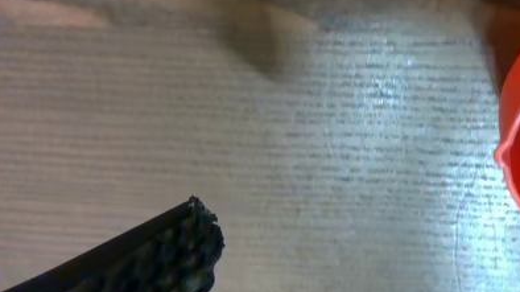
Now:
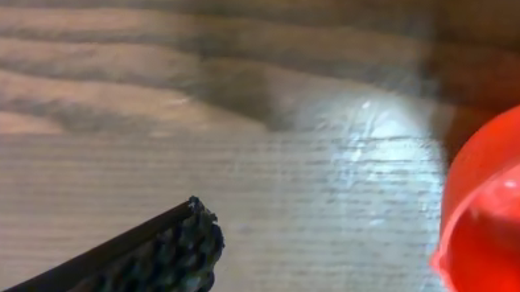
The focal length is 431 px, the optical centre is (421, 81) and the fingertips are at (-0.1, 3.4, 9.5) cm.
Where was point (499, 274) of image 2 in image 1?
out of view
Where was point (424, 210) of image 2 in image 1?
[472, 118]
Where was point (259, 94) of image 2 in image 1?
out of view
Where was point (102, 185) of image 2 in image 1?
[148, 84]
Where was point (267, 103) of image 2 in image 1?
[321, 1]
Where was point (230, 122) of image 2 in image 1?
[282, 20]
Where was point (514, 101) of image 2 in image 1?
out of view
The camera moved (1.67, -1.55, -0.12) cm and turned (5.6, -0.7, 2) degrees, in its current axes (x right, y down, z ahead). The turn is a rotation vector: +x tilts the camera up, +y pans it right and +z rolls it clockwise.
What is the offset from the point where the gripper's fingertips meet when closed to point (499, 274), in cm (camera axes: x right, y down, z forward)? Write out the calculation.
Same point in image 1: out of view, so can't triangulate
Depth by eye ≈ 11.9 cm
Right of the camera = (x − centre x) × depth / focal length = (499 − 421) × 11.9 / 431 = 2.2 cm
Down from the camera = (y − centre y) × depth / focal length = (274 − 81) × 11.9 / 431 = 5.3 cm
From the fingertips = (right, down, depth) − fingertips = (2.2, 5.3, 11.9) − (-0.1, 3.4, 9.5) = (2.3, 1.9, 2.4) cm
Would the fingertips close on that exact spot? no
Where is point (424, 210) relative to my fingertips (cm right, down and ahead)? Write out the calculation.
Same point in image 1: (472, 118)
Lens distortion: small
Without the rotation = (472, 118) rotated by (-5.6, 0.7, -2) degrees = (480, 159)
Shift in x = 480 − 424 = 56 px
Pixels from centre = 480 − 421 = 59 px
Depth = (focal length × move right − pixels from centre × move ahead) / shift = (431 × 1.67 − 59 × (-0.12)) / 56 = (719.77 − (-7.08)) / 56 = 726.85 / 56 = 13.0 cm
Right of the camera = (x − centre x) × depth / focal length = (424 − 421) × 13.0 / 431 = 0.1 cm
Down from the camera = (y − centre y) × depth / focal length = (210 − 81) × 13.0 / 431 = 3.9 cm
From the fingertips = (right, down, depth) − fingertips = (0.1, 3.9, 13.0) − (-0.1, 3.4, 9.5) = (0.2, 0.5, 3.5) cm
Would the fingertips close on that exact spot? no
